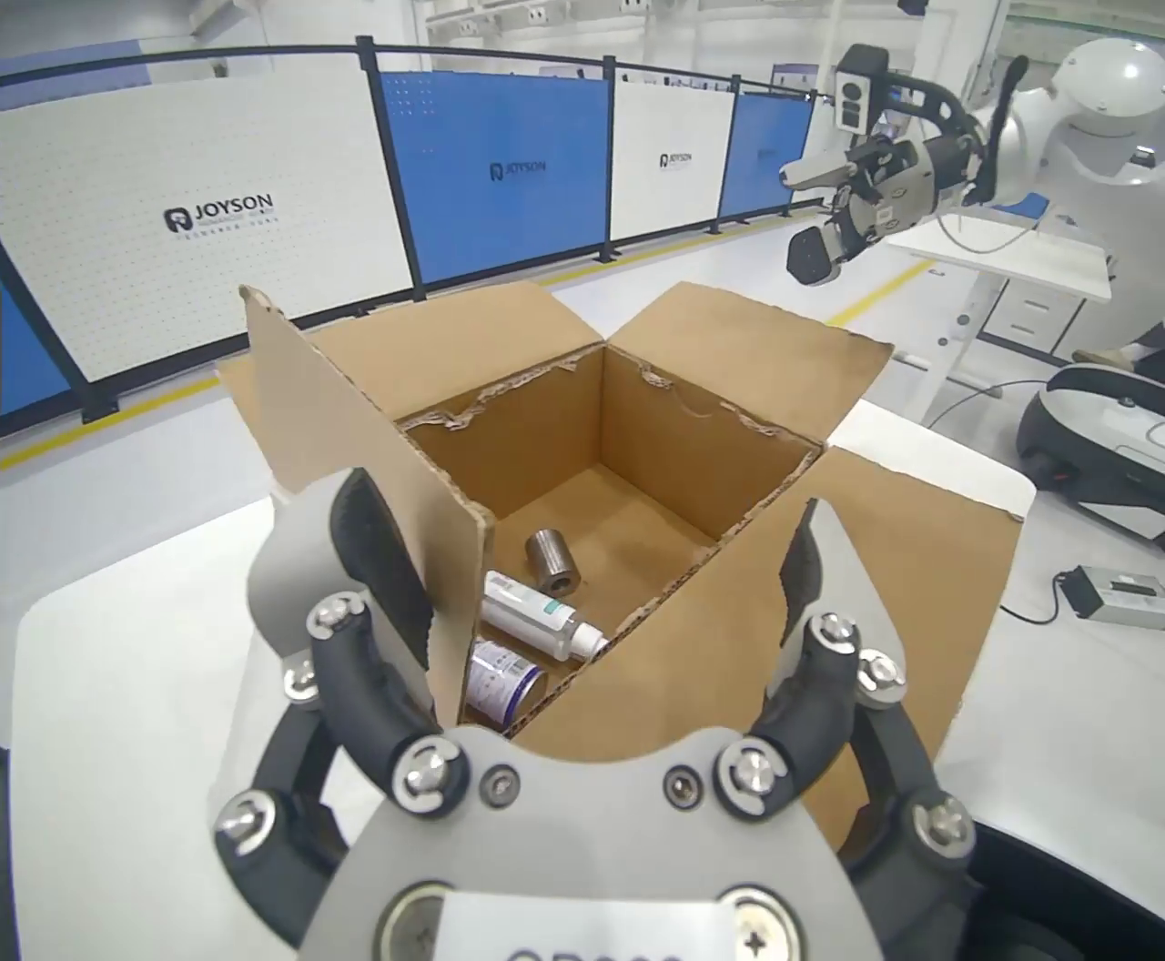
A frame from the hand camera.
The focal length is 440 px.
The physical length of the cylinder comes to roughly 6.4 cm.
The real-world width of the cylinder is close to 4.2 cm.
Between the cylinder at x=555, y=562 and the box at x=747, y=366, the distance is 24.3 cm.
